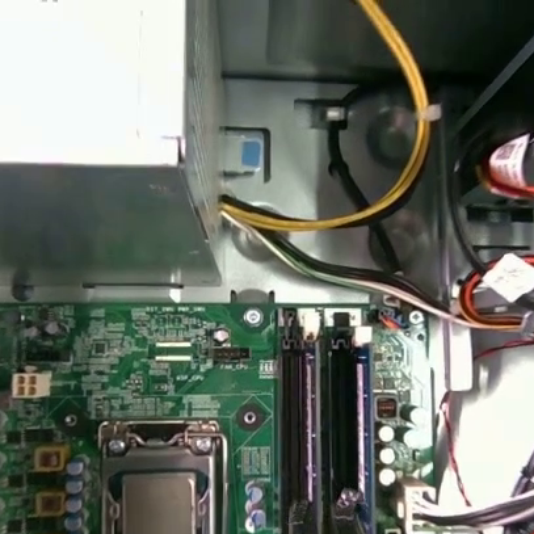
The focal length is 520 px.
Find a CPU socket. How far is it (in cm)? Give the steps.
Pixel: (164, 484)
Edge pixels: (102, 503), (227, 500)
Apparent span = √((227 − 102)² + (503 − 500)²) = 125 px
Actual span ≈ 5.1 cm
Depth = focal length × actual span / apparent span = 520 × 5.1 / 125 = 21.2 cm
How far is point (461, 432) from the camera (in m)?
0.25
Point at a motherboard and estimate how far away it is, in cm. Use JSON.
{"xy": [71, 449], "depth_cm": 21.6}
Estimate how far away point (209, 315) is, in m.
0.23
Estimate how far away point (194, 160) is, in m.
0.11
